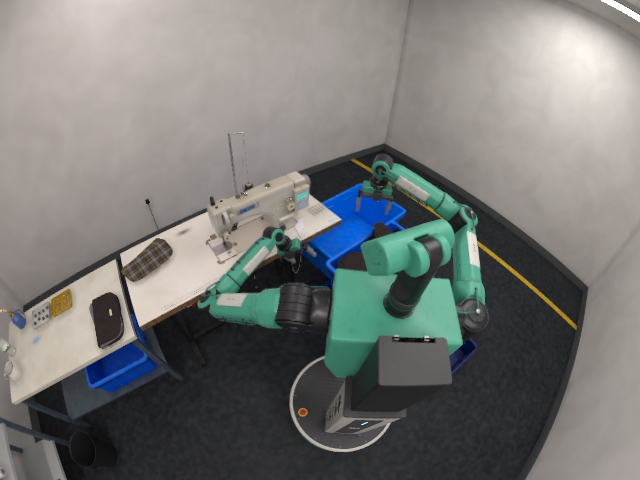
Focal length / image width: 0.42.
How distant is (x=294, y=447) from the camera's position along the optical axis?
124.4 cm

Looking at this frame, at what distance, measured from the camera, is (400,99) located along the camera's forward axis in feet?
10.686

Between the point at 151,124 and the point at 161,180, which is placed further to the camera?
the point at 161,180

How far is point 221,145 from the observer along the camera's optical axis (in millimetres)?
2235

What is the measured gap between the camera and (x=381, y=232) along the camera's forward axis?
1574 millimetres

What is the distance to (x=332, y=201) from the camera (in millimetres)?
1988

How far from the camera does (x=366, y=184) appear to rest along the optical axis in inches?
38.84

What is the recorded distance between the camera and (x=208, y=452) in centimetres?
115.0

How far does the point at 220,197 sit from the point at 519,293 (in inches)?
124.77

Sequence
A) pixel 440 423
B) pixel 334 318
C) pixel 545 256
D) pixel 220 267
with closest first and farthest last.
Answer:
1. pixel 334 318
2. pixel 220 267
3. pixel 440 423
4. pixel 545 256

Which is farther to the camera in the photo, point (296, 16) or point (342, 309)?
point (296, 16)

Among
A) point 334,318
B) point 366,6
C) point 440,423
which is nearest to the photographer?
point 334,318

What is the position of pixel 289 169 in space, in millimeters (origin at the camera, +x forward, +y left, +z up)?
(2981, 348, 804)

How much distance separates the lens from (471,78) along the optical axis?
234.5 centimetres

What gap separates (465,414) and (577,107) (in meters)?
2.941

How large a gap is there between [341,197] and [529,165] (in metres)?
2.239

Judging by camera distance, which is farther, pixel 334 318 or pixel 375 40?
pixel 375 40

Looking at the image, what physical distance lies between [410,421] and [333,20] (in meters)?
3.420

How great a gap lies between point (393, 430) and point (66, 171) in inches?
115.34

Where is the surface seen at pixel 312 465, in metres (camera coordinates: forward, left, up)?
(1.169, 0.043, -1.303)

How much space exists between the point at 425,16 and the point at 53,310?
438.7cm

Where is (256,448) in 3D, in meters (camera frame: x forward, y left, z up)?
(1.216, 0.373, -1.226)

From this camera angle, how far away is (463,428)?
1302 mm
